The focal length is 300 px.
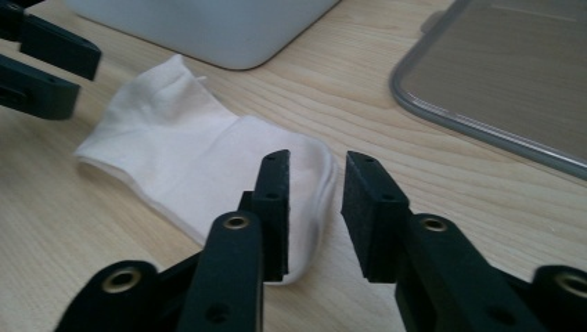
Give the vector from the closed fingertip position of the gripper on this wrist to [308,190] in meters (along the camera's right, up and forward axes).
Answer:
(-0.001, -0.007, 0.049)

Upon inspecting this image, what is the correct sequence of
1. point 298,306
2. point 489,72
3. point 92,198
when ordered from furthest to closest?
point 489,72, point 92,198, point 298,306

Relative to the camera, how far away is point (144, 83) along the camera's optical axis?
19.9 centimetres

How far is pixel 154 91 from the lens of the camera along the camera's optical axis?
19.7 cm

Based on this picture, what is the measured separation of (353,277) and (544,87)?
0.19 metres

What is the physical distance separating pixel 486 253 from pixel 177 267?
0.14m

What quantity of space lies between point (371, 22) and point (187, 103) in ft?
0.63

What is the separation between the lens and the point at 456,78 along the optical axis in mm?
220

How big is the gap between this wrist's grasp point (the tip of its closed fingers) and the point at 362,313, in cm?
6.4

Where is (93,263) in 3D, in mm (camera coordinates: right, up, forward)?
(-104, -51, 156)

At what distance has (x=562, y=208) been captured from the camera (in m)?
0.15

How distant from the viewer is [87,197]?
0.18 metres

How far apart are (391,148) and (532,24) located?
0.635 ft

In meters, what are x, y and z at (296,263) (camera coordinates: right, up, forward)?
(0.002, -0.045, 0.139)

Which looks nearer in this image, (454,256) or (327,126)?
(454,256)

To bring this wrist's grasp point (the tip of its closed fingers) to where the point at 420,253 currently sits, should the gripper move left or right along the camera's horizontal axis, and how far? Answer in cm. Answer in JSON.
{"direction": "right", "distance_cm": 1.9}

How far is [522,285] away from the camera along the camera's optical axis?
6.3 centimetres

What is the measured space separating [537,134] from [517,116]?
0.02 meters

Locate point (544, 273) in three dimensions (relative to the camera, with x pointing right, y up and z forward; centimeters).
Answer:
(5.1, -2.2, 6.0)

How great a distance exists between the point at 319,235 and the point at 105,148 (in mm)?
144

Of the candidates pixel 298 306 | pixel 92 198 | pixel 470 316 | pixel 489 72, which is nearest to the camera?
pixel 470 316

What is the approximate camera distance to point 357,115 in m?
0.21

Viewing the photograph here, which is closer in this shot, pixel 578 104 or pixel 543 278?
pixel 543 278

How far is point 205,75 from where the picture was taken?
25.4 cm

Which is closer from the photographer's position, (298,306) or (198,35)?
(298,306)

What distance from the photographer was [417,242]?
0.220ft

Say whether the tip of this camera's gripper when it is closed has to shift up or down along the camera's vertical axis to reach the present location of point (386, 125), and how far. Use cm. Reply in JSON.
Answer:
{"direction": "up", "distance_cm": 3.3}
